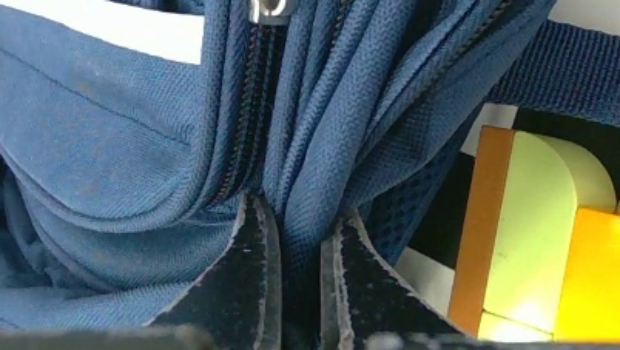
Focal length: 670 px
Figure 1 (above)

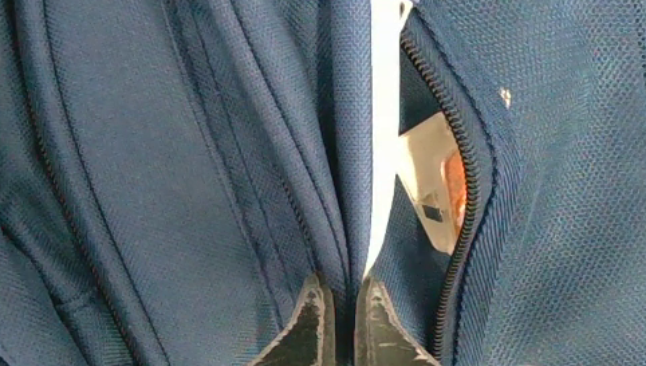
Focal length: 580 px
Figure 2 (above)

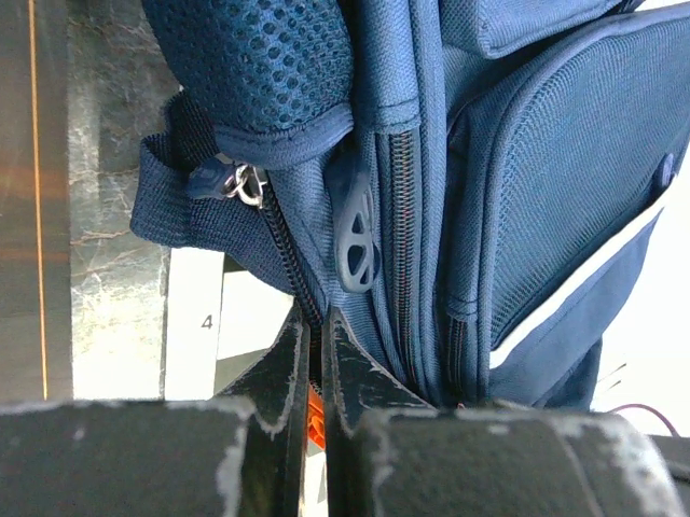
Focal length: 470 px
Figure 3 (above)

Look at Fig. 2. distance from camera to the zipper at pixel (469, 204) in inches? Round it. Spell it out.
Seven inches
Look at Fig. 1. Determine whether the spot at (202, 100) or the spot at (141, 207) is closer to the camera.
The spot at (202, 100)
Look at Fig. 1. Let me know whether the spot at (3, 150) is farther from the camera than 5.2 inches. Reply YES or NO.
YES
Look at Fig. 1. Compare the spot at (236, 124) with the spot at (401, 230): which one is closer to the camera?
The spot at (236, 124)
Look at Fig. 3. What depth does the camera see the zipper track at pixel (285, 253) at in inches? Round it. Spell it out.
Five inches
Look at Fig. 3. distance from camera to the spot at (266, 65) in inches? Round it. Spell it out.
Three inches
